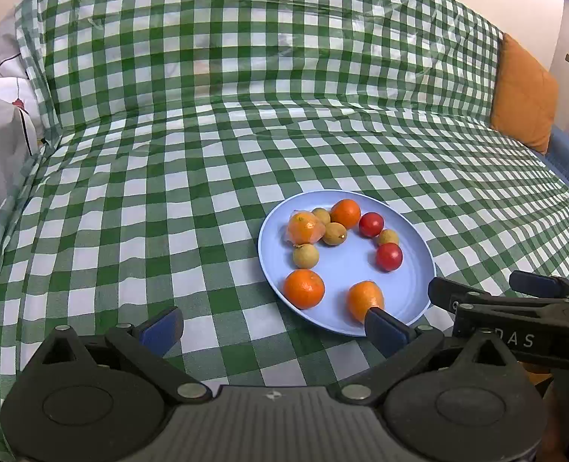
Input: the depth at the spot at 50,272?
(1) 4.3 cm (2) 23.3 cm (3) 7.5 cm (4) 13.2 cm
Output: (2)
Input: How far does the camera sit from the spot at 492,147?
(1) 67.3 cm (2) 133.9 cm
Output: (1)
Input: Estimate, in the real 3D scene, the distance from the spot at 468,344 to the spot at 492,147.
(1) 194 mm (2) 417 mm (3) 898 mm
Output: (3)
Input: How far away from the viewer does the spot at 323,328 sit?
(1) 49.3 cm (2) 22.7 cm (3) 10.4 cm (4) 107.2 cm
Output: (2)
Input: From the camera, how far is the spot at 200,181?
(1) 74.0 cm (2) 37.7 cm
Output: (2)
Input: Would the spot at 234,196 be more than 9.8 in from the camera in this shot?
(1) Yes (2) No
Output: (1)
